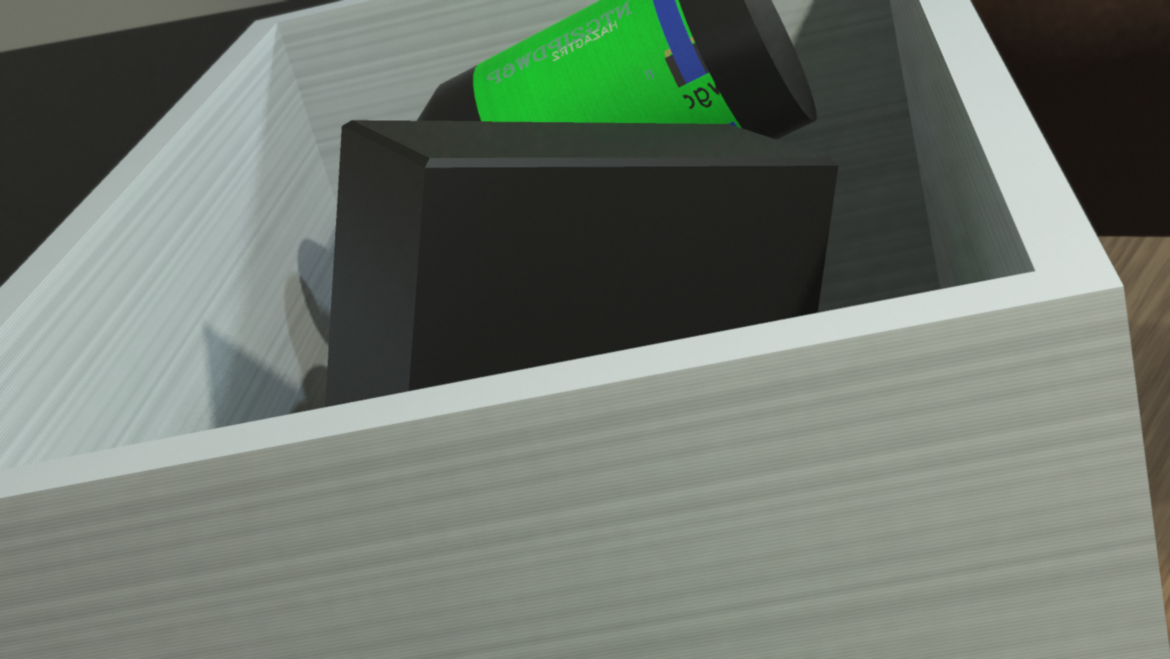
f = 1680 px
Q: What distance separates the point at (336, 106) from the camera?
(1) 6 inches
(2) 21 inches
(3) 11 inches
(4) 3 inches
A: (2) 21 inches
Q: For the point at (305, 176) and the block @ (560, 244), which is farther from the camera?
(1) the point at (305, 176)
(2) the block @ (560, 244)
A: (1) the point at (305, 176)
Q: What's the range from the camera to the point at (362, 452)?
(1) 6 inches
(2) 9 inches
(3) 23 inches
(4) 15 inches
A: (2) 9 inches
